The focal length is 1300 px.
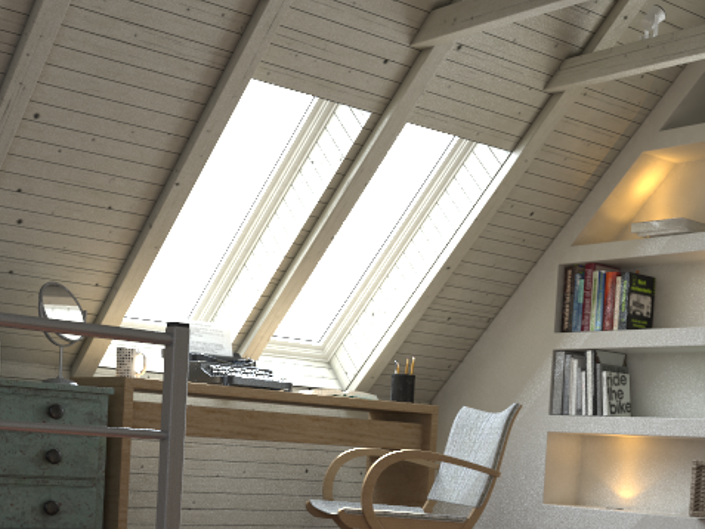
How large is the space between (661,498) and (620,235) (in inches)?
41.6

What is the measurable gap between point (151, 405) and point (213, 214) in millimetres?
836

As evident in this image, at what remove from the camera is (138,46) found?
3.83m

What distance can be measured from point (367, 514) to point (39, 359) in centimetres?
141

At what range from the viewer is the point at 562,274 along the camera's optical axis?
5150mm

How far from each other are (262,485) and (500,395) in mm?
1042

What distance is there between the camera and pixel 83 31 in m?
3.73

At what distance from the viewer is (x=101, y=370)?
4.64 m

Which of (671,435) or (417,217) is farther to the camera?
(417,217)

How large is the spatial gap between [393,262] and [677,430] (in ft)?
4.25

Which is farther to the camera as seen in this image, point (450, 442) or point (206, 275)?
point (206, 275)

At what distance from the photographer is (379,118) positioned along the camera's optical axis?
4373 mm

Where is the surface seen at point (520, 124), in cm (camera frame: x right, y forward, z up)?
(59, 466, 47)

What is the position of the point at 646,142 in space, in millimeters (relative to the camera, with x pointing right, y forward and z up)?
(1076, 4884, 439)

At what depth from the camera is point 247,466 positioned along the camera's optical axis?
498cm

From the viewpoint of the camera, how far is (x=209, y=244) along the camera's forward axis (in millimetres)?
4812

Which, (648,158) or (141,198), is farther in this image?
(648,158)

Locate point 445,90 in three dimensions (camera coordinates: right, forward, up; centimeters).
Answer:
(31, 441, 55)

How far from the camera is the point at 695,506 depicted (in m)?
4.41

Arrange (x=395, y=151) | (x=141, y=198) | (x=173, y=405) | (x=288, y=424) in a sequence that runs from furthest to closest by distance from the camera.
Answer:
(x=395, y=151) > (x=288, y=424) > (x=141, y=198) > (x=173, y=405)

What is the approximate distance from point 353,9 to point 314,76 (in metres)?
0.24

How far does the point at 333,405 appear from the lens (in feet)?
15.2

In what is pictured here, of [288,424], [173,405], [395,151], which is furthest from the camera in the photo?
[395,151]
